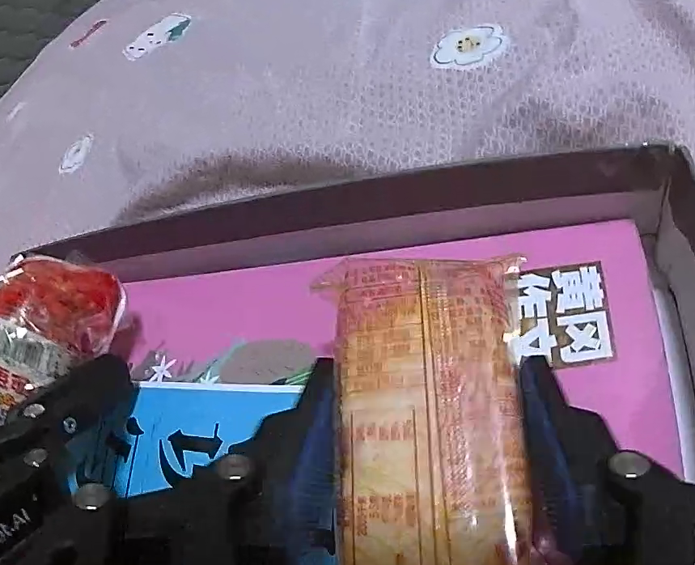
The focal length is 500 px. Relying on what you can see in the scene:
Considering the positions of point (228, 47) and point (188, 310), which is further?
point (228, 47)

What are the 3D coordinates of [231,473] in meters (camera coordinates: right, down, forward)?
(-0.020, 0.032, 0.077)

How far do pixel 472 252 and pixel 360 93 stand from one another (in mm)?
103

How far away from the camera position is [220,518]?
68 millimetres

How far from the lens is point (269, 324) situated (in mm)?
173

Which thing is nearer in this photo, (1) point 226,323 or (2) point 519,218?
(2) point 519,218

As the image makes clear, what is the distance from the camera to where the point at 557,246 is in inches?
5.60

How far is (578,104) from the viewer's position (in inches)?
6.32

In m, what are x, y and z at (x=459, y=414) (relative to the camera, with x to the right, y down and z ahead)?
(0.021, 0.026, 0.093)

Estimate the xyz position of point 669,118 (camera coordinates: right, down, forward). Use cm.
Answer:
(11.4, -5.8, 14.3)

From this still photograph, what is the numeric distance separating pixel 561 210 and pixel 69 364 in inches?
6.99

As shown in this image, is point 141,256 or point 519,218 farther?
point 141,256

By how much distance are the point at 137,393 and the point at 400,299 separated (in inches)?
4.93

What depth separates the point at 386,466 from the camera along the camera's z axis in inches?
3.60

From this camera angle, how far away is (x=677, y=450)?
0.099m

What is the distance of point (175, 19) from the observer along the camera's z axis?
0.397 m

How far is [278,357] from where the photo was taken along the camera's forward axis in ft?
0.540

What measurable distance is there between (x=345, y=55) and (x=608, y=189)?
161 millimetres

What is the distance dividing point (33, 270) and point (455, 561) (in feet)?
0.596

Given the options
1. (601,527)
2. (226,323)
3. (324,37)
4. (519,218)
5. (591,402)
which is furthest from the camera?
(324,37)

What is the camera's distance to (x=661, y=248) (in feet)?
0.408

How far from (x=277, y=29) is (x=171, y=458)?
0.260 metres

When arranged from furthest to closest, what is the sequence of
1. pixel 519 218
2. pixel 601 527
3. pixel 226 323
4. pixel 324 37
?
pixel 324 37
pixel 226 323
pixel 519 218
pixel 601 527
